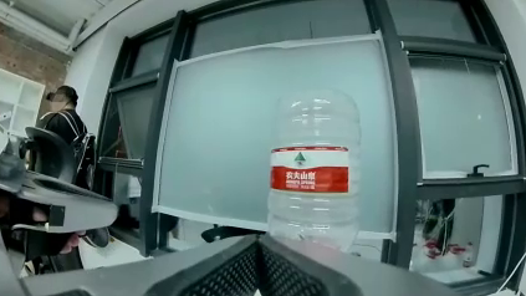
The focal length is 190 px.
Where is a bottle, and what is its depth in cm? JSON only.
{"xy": [313, 199], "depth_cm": 37.0}
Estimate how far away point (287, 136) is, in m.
0.426
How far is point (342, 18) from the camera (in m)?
1.116
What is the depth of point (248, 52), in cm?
122.1
